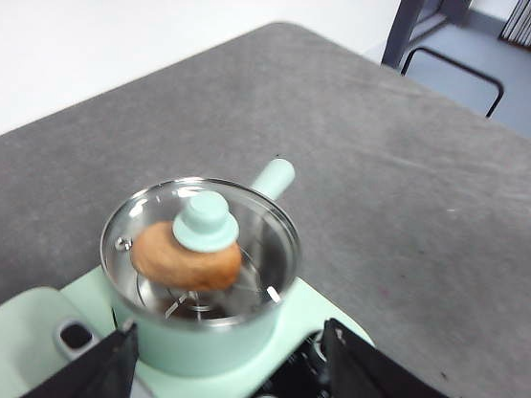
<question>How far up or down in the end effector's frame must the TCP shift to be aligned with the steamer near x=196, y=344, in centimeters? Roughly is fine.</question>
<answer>down 12</answer>
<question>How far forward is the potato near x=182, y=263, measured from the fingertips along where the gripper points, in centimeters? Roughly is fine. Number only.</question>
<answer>20</answer>
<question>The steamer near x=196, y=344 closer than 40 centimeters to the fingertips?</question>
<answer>yes</answer>
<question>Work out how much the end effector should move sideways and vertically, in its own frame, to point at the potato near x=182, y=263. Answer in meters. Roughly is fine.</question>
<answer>left 0.04, then down 0.07</answer>
